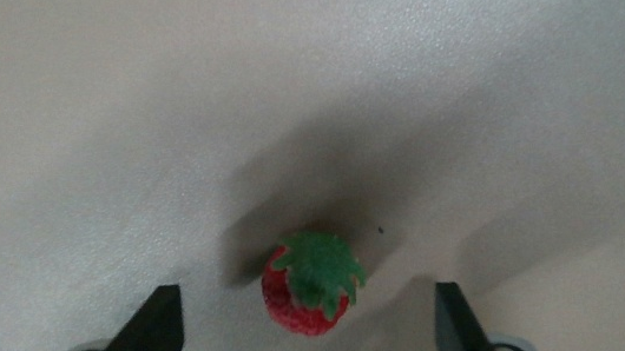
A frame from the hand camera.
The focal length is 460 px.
Input: Looking at the small red strawberry at (314,275), how wide is it (mm)?
Output: 29 mm
Input: Please report the distance between the lens and the small red strawberry at (314,275). (Unit: mm)
Output: 140 mm
